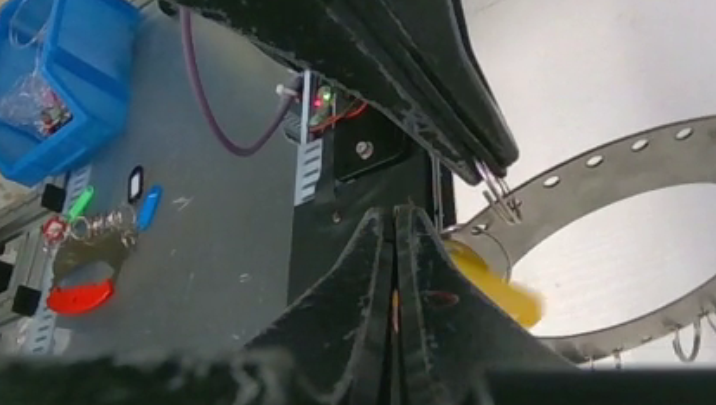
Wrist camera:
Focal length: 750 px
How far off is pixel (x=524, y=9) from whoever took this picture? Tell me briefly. It's roughly 21 in from the lens.
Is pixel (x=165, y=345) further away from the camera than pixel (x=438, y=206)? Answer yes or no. Yes
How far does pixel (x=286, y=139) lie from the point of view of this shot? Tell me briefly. Roughly 26 in.
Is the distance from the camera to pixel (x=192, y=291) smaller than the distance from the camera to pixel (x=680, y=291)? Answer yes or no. No
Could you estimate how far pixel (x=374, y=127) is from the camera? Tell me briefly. Roughly 23 in from the viewpoint.
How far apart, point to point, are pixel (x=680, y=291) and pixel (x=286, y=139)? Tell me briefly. Roughly 15 in in a straight line.
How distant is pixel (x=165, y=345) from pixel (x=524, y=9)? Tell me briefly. Approximately 16 in.
